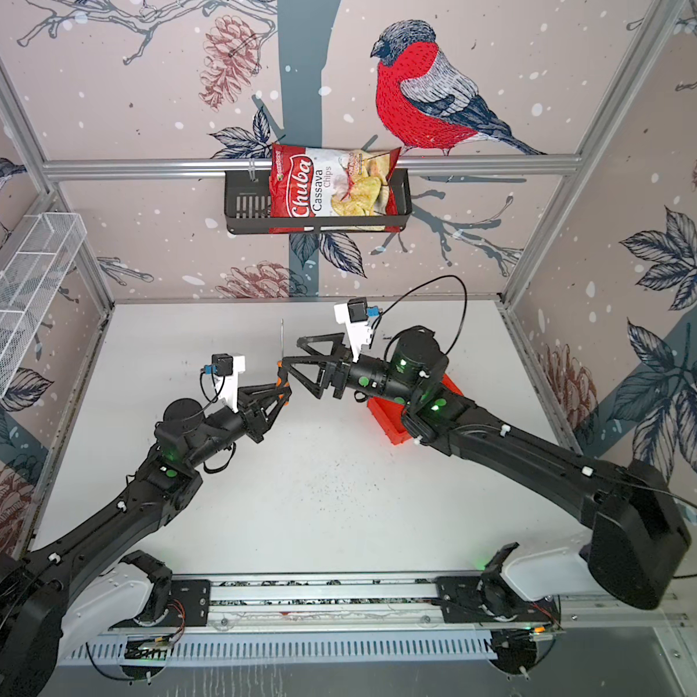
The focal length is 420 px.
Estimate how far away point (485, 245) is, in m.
1.148
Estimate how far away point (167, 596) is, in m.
0.679
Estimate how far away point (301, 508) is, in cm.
85.9
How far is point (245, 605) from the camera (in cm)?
75.9
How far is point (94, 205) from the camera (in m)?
1.044
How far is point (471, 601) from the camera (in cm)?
74.0
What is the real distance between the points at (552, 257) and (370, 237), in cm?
47.5
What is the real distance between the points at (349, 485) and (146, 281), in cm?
79.7
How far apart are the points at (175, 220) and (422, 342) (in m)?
0.752
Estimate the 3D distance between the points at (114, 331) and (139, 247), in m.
0.249
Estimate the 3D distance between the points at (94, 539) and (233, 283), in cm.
84.6
